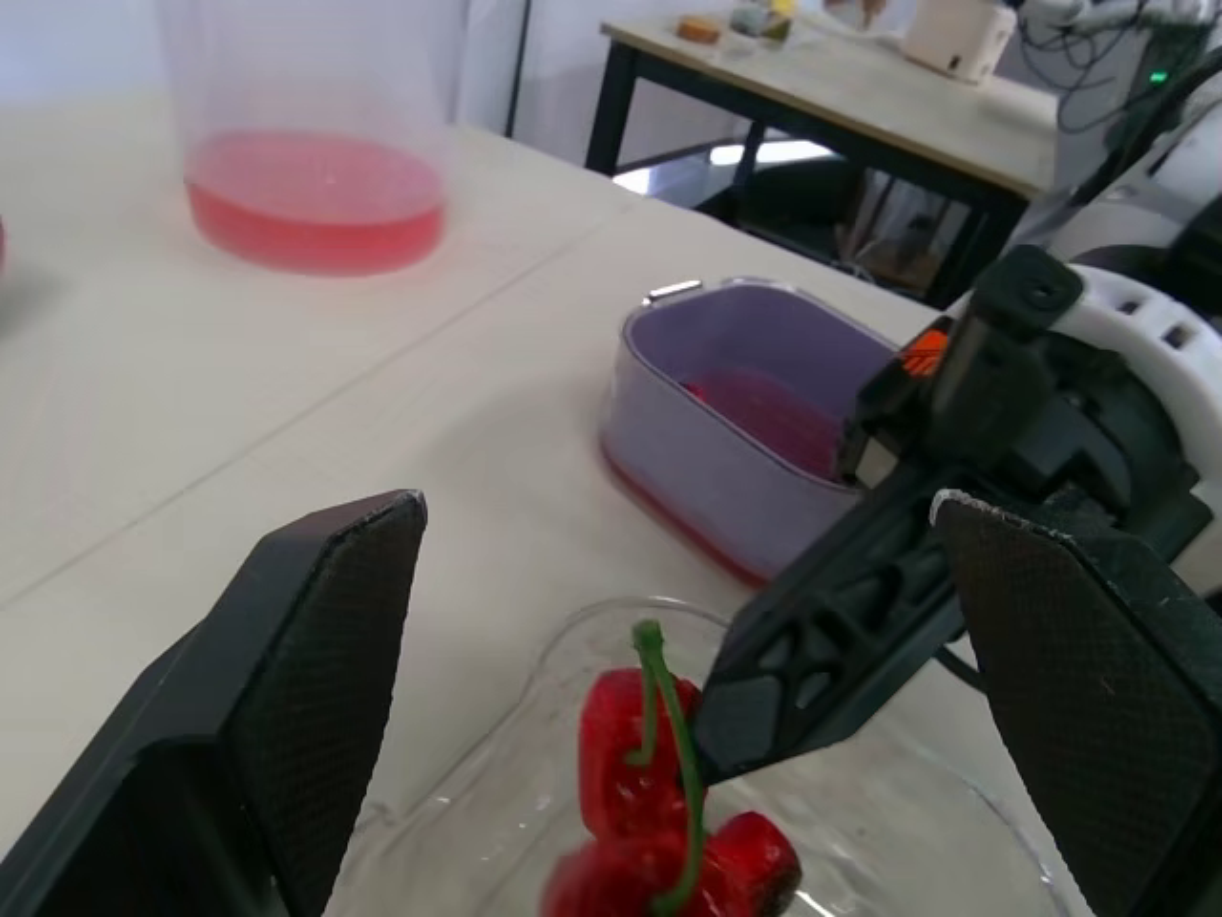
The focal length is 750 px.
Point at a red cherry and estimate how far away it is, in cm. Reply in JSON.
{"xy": [631, 801], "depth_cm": 12.1}
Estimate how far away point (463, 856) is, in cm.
22.1
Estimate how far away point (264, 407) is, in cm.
36.0
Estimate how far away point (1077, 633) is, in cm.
7.2
